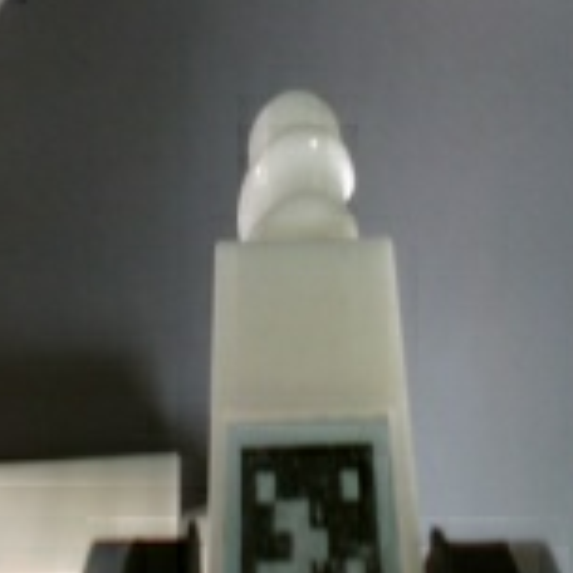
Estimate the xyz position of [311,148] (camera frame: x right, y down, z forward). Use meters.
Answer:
(0.004, -0.014, 0.104)

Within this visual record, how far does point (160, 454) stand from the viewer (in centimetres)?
20.5

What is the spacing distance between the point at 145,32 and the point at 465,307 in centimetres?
11.8

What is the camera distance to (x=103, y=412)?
19.8 centimetres

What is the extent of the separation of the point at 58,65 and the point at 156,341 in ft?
0.187

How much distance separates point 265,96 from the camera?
0.572 feet

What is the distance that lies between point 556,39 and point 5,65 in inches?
6.32

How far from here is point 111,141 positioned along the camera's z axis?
172 mm

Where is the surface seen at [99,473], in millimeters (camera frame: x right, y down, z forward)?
(-63, 35, 200)

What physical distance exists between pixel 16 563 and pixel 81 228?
0.060 metres

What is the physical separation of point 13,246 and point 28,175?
15 mm

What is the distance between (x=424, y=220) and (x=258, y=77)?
0.061 metres

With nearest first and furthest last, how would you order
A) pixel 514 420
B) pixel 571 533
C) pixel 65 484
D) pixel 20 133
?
pixel 20 133
pixel 65 484
pixel 514 420
pixel 571 533

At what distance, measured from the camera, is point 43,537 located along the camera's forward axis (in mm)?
185

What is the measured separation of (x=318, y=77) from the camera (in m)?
0.175

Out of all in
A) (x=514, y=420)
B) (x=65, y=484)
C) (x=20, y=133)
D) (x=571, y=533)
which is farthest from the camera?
(x=571, y=533)

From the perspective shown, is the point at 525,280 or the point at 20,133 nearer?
the point at 20,133

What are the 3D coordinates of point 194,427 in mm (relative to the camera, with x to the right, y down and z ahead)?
(-32, 27, 204)

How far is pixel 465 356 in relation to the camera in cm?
21.3

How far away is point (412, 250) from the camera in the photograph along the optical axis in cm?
19.7

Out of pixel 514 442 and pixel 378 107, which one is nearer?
pixel 378 107

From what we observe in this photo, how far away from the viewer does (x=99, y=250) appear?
181mm

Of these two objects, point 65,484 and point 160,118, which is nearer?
point 160,118
